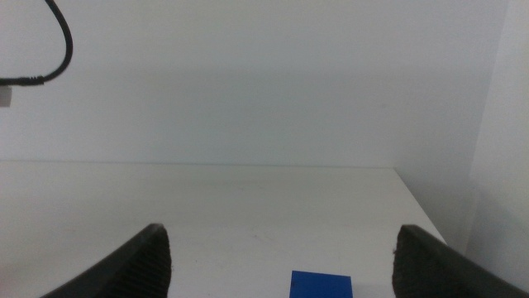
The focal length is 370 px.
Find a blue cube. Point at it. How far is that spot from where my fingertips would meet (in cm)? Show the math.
Where the fingertips would meet: at (282, 251), depth: about 11.9 cm
Blue cube: at (321, 284), depth: about 32.7 cm
Forward = object depth - fingertip depth = 32.7 - 11.9 = 20.8 cm
Right of the fingertips: about 4.8 cm
Down from the fingertips: about 8.4 cm
Straight-line distance = sqrt(forward^2 + right^2 + down^2) = sqrt(20.8^2 + 4.8^2 + 8.4^2) = 22.9 cm
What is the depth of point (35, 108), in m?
0.653
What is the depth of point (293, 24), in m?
0.583
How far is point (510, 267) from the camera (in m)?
0.557
